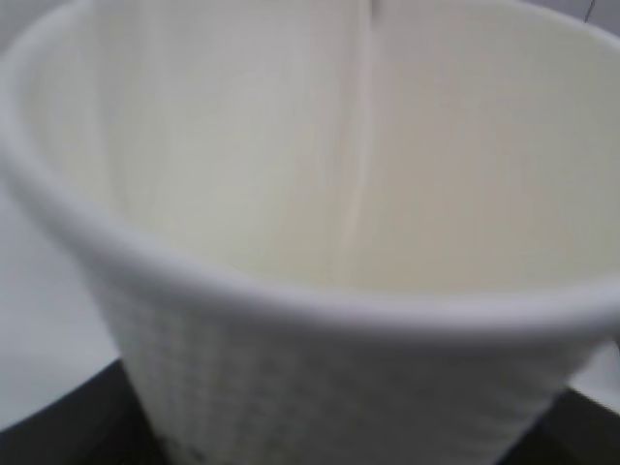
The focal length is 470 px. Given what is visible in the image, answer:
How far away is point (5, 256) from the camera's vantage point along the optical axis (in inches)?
10.44

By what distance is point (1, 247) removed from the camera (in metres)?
0.270

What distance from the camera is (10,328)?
0.229 meters

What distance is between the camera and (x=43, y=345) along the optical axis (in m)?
0.226

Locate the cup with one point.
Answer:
(319, 319)

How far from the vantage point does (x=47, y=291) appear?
0.253 meters

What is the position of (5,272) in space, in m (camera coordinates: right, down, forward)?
(-0.164, 0.029, 0.256)

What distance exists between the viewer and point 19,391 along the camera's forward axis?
205 mm

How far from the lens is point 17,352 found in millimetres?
220

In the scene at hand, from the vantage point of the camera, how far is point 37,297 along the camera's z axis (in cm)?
24.8
